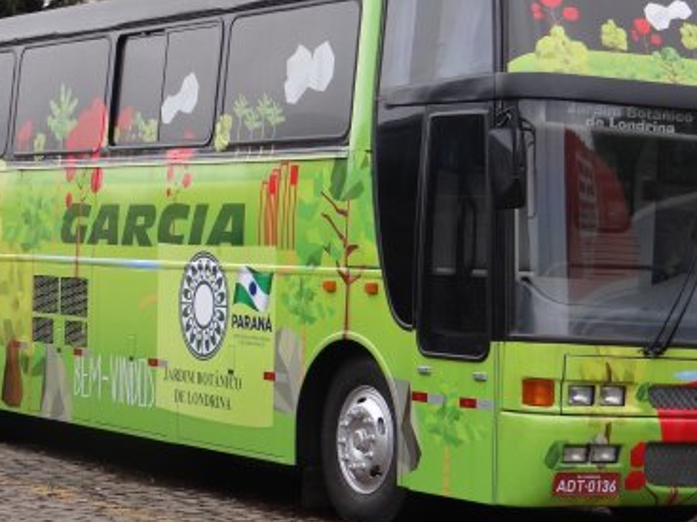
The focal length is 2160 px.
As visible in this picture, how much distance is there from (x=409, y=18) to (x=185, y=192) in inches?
111

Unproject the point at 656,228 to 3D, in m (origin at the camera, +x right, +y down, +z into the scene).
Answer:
(1.61, -0.17, 11.30)

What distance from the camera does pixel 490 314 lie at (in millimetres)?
11187

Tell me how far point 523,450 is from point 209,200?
12.5 feet

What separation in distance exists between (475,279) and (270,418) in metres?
2.39

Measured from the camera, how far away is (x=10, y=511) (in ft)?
40.7

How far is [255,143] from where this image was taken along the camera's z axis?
13609 millimetres

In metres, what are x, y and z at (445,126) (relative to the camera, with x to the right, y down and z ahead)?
(0.52, -0.73, 11.63)

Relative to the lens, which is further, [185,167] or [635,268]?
[185,167]

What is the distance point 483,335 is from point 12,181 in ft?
21.8

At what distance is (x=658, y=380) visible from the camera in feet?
36.9

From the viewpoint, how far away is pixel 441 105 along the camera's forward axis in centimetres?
1168

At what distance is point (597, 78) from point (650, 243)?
911 mm

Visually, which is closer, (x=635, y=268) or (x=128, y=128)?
(x=635, y=268)

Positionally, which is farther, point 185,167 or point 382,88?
point 185,167

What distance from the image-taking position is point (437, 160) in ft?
38.3

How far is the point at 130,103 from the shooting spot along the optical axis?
603 inches

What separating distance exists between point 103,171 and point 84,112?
25.9 inches

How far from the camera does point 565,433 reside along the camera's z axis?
11.0m

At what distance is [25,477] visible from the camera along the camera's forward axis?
14583 mm

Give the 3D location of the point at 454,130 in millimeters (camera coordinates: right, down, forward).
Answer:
(569, -701, 11561)
